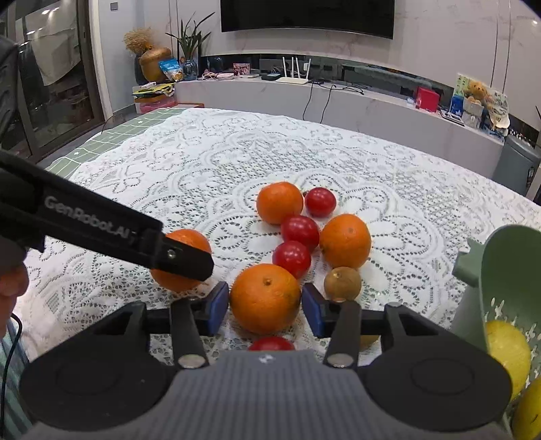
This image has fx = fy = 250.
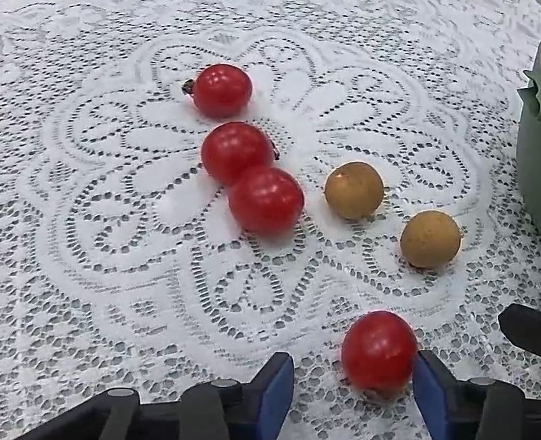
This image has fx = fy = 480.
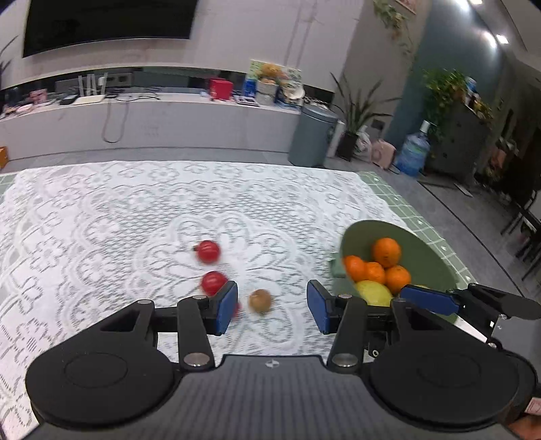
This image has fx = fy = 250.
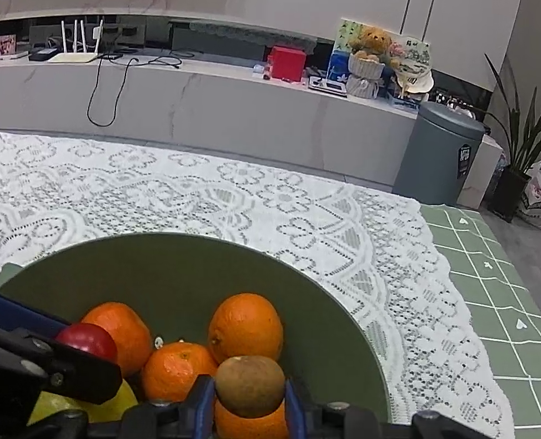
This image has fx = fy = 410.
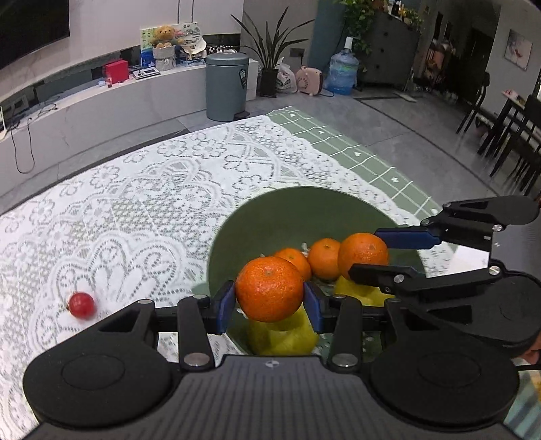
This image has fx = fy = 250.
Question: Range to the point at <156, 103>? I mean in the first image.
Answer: Looks like 1.8 m.

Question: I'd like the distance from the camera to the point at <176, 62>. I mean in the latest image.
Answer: It's about 1.3 m away.

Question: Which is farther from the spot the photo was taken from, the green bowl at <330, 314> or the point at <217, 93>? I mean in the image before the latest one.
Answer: I think the point at <217, 93>.

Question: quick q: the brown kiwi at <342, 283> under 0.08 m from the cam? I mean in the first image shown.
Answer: no

